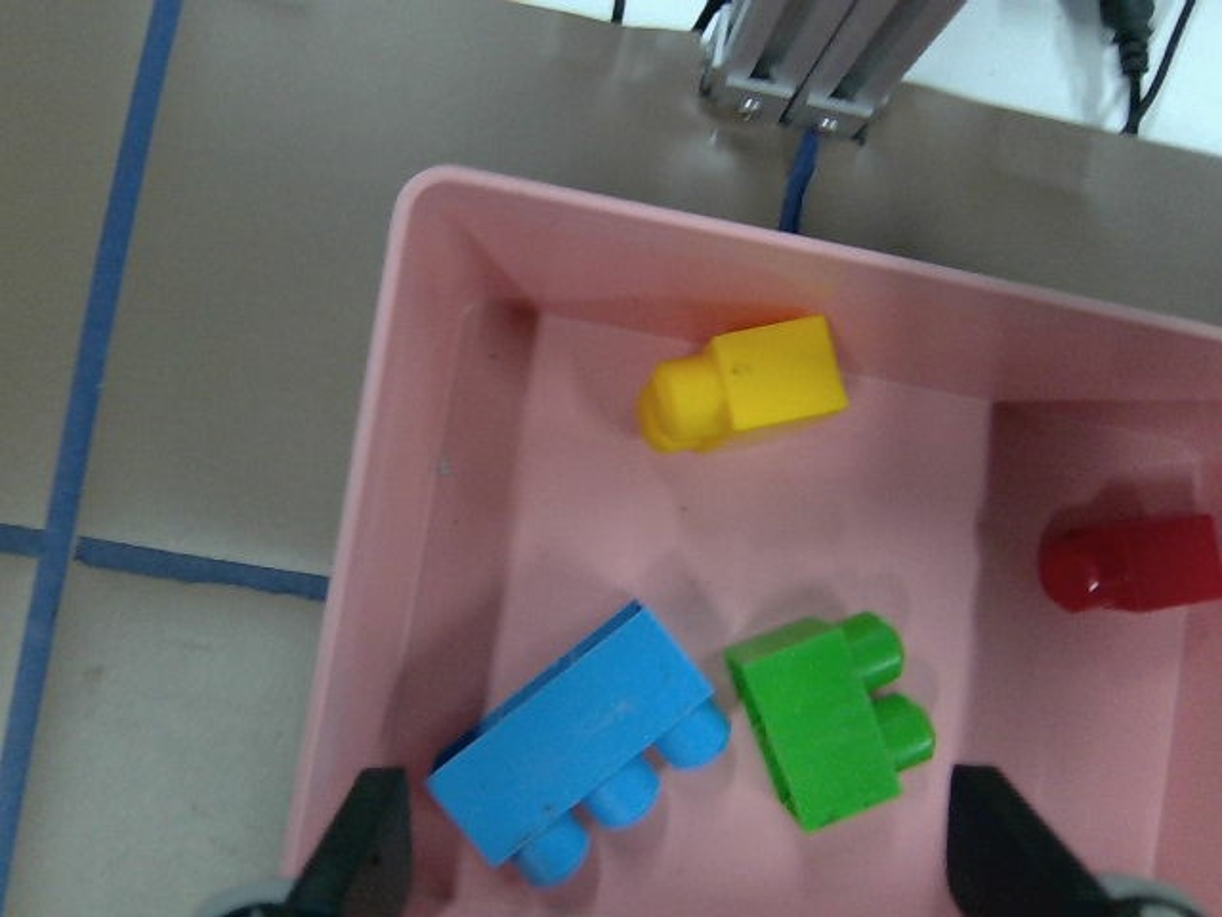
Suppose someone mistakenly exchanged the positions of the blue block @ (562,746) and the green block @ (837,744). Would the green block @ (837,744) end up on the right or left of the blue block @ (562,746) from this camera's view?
left
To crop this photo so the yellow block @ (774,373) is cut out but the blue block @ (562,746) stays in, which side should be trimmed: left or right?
right
